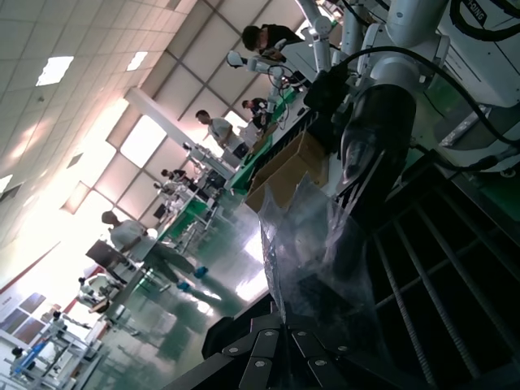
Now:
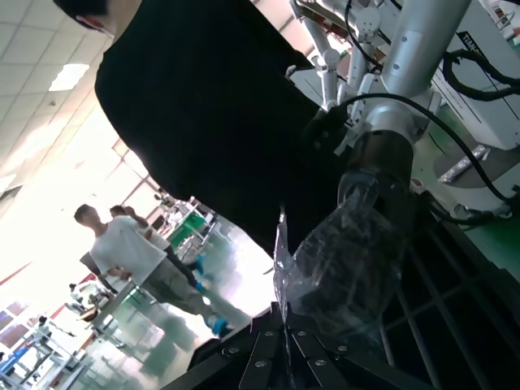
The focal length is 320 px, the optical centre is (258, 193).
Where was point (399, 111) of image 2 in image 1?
[403, 62]
